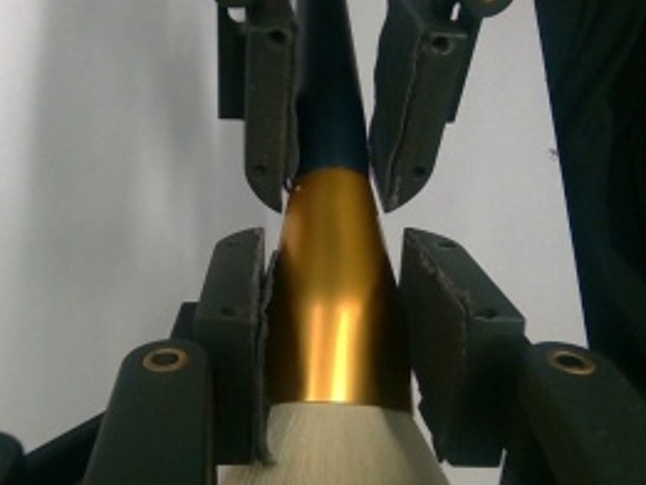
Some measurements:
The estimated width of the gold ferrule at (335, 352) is two centimetres.
